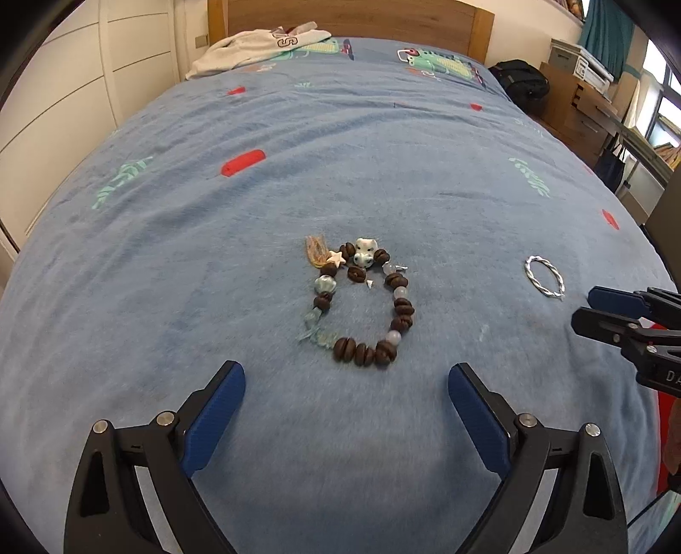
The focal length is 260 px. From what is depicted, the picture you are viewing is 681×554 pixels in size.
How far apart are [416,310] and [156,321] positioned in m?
0.149

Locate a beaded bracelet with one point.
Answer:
[362,305]

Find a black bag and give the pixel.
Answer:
[519, 81]

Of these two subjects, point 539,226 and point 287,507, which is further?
point 539,226

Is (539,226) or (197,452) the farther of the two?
(539,226)

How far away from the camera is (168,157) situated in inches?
9.01

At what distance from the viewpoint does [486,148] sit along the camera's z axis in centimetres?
28.7

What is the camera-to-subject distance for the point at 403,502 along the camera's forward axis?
8.6 cm

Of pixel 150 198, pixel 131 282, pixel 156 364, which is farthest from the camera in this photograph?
pixel 150 198

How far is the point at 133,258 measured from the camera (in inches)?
5.70

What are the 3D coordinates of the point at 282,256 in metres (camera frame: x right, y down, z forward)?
(-0.038, -0.020, 0.153)

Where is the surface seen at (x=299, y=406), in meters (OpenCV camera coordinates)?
(-0.021, 0.052, 0.108)

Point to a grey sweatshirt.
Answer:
(259,46)

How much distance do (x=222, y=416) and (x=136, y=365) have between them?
0.071 metres

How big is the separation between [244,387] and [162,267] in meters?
0.101

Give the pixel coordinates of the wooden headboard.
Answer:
[353, 16]

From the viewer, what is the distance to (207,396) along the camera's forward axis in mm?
80

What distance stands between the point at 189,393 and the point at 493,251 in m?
0.208

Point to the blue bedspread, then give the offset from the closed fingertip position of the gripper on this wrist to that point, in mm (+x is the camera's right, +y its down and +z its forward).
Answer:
(340,170), offset (-4, -138, 78)

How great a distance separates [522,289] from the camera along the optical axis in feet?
0.489

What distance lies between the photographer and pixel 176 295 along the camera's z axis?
0.133 m

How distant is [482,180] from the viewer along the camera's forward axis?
0.226 meters
